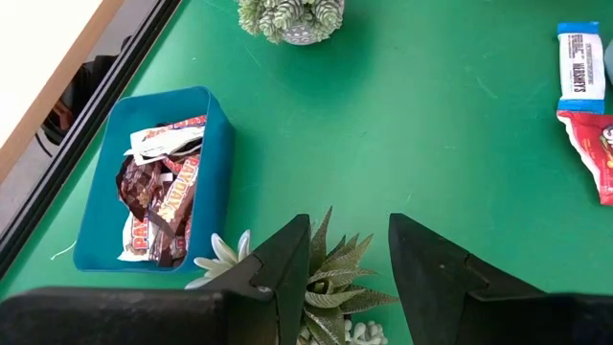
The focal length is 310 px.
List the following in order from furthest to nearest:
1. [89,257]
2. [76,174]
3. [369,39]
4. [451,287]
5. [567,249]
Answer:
[76,174] → [369,39] → [89,257] → [567,249] → [451,287]

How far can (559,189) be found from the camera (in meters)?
0.266

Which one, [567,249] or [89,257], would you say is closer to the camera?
[567,249]

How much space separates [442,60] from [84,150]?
473 millimetres

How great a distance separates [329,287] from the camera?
0.196 m

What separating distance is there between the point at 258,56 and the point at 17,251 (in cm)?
40.1

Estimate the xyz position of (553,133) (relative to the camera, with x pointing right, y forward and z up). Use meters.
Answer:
(0.224, 0.282, 0.039)

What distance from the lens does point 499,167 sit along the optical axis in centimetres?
28.4

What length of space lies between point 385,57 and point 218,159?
0.714 ft

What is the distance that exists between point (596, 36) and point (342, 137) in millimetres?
256

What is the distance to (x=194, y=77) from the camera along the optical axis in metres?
0.417

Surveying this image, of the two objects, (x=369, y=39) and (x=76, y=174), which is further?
(x=76, y=174)

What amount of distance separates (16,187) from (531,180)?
0.658m

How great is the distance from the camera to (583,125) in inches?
10.52

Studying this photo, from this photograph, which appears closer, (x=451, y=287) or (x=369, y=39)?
(x=451, y=287)

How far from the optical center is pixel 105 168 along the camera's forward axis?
326 millimetres

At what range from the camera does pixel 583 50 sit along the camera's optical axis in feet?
0.947

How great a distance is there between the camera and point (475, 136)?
299mm

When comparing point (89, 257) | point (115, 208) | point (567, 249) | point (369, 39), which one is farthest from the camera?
point (369, 39)

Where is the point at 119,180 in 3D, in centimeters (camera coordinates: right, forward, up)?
(-20.3, 33.0, -0.5)

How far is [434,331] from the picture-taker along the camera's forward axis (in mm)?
71

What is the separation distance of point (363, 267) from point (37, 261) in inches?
15.85

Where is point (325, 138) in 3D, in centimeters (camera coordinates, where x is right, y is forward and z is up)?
(1.7, 33.9, 4.1)
